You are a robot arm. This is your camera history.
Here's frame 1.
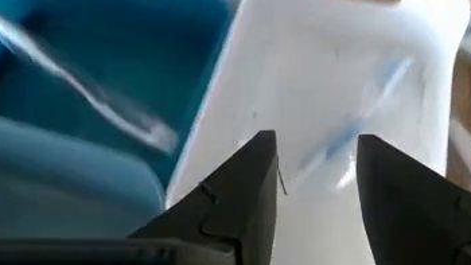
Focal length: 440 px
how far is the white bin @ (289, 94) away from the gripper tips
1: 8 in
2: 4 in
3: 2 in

1

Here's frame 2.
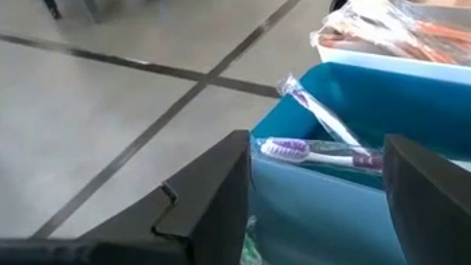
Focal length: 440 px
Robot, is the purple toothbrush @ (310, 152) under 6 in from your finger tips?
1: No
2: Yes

1

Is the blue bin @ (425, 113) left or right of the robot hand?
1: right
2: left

1

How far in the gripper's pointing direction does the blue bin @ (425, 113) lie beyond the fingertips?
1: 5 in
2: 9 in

2

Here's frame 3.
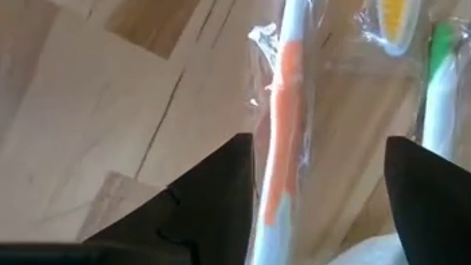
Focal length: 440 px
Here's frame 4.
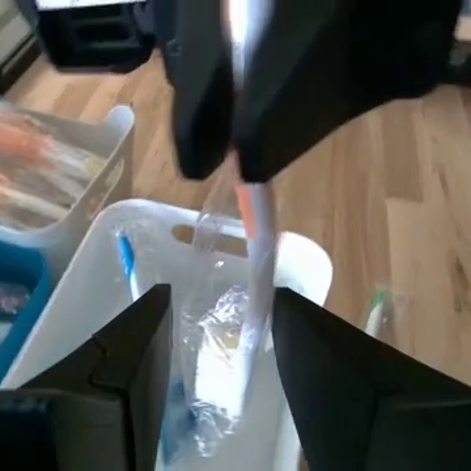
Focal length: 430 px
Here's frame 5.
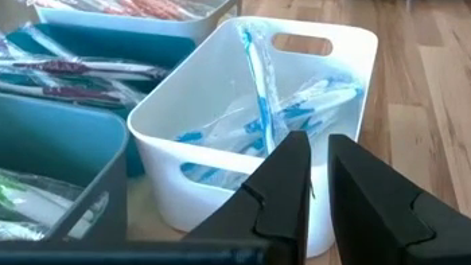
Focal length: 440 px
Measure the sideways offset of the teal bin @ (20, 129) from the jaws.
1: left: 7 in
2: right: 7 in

1

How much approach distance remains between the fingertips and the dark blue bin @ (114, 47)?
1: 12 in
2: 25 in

1

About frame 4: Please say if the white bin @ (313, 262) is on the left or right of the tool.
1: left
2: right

2

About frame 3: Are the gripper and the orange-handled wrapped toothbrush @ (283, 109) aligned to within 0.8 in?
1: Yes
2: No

1

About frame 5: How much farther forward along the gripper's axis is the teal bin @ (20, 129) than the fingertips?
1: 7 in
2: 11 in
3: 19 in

1

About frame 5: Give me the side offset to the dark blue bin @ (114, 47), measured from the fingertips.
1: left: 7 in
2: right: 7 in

1

